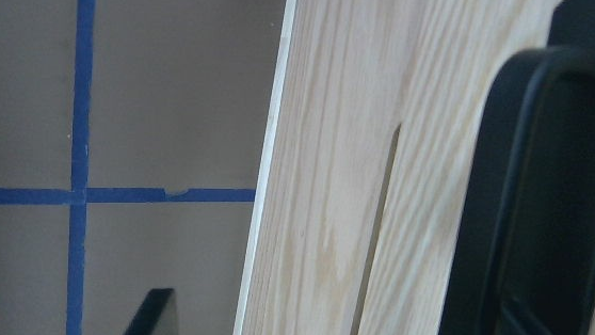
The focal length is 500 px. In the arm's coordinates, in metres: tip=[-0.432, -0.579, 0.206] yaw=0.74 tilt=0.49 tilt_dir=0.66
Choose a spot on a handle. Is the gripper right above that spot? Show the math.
Handle: pixel (503, 249)
Spot straight below the gripper: (171, 176)
Error right in the image ≈ 0.031 m
Error up in the image ≈ 0.026 m (measured in the arm's xy plane; from this camera angle, the point appears below the landing spot)
Image right, in the arm's axes = (cos(yaw), sin(yaw)) = (cos(0.74), sin(0.74)) = (0.738, 0.674)
Image up, in the arm's axes = (-sin(yaw), cos(yaw)) = (-0.674, 0.738)
Move = error right × image right + error up × image up = 0.031 × (0.738, 0.674) + 0.026 × (-0.674, 0.738) = (0.005, 0.040) m
Target = tip + move = (-0.432, -0.579) + (0.005, 0.040) = (-0.427, -0.539) m
Distance to move = √(0.005² + 0.040²) = 0.040 m
Lined up (within 0.02 m)? 0.040 ≥ 0.02, so no
